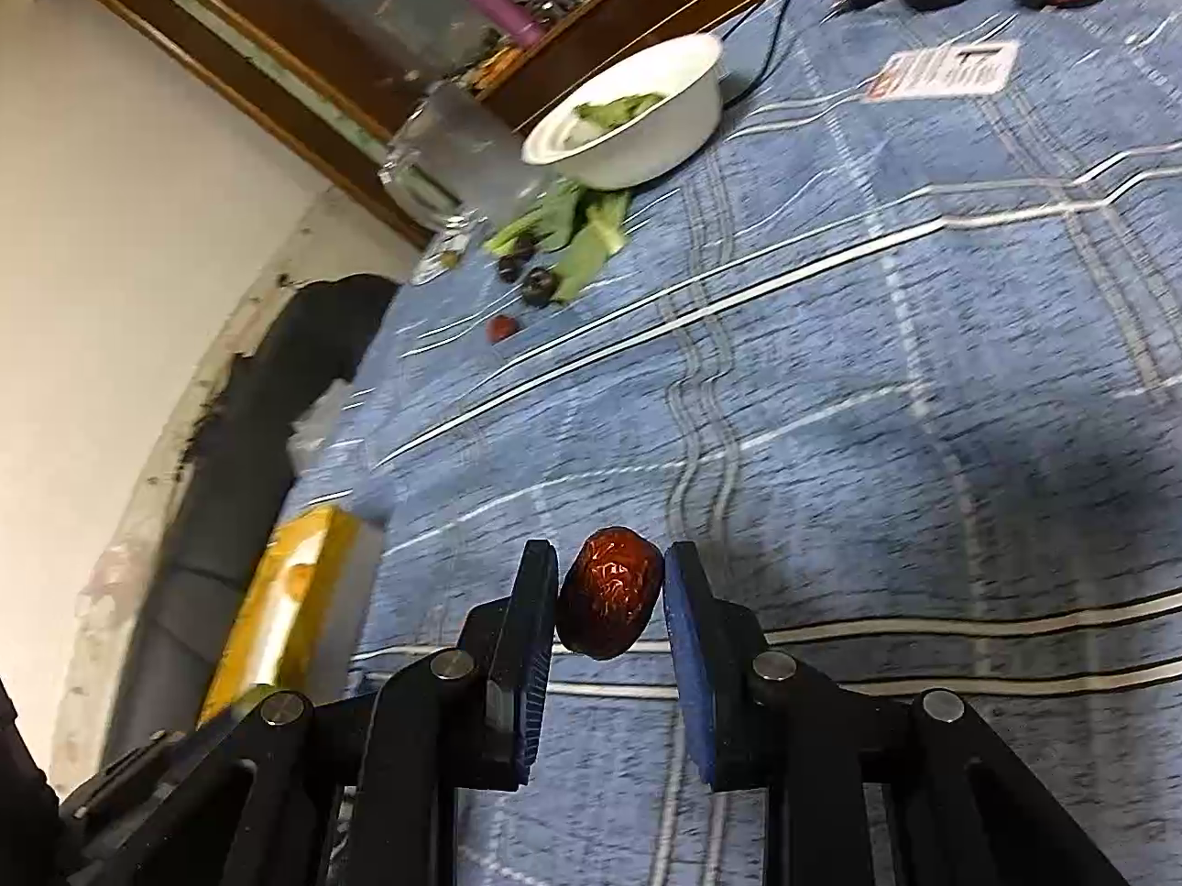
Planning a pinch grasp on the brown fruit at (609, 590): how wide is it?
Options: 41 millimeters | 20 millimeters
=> 20 millimeters
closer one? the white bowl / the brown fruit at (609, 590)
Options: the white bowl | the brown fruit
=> the brown fruit
